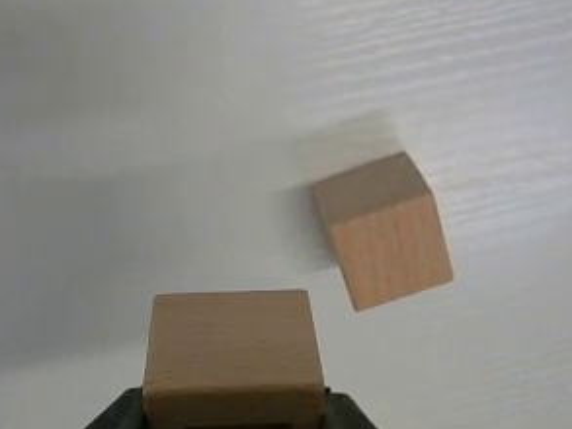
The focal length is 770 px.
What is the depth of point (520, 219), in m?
0.240
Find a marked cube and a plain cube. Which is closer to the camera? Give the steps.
Marked cube: pixel (233, 375), depth ~ 13.0 cm
Plain cube: pixel (379, 213), depth ~ 20.2 cm
Depths: 13.0 < 20.2
Closer: marked cube
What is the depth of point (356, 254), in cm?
20.8
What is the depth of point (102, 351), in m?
0.253
